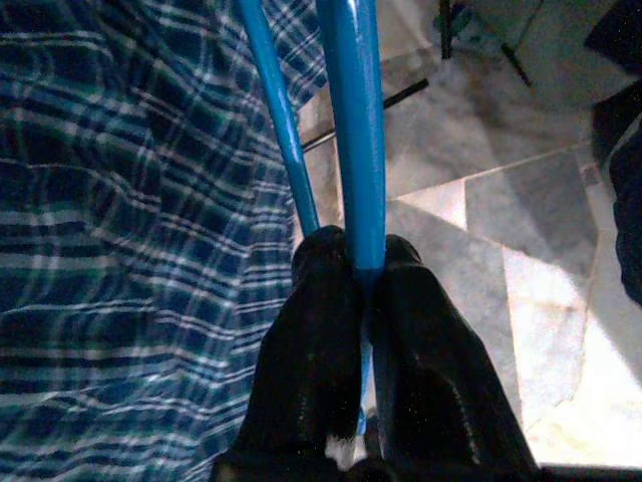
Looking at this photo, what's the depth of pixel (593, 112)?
~0.816 m
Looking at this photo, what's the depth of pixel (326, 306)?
~0.067 m
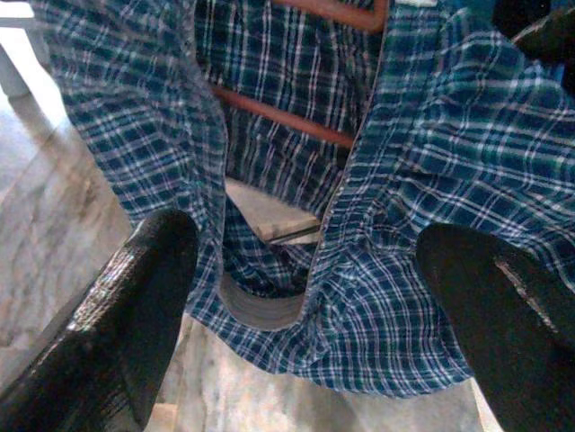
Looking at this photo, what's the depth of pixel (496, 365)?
~0.069 m
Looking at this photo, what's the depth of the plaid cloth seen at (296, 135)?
~0.218 m
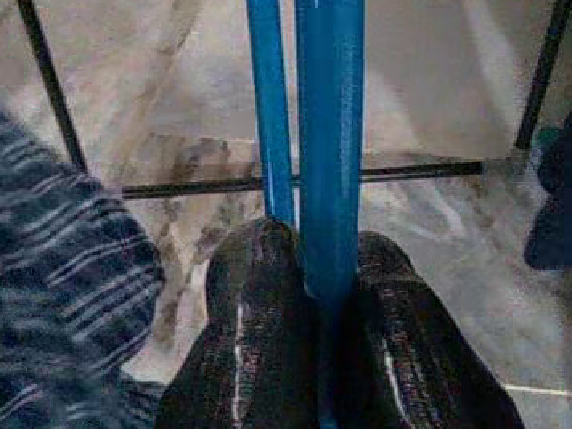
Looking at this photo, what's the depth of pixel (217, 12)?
~0.970 m
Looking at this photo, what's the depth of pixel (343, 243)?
~0.076 m
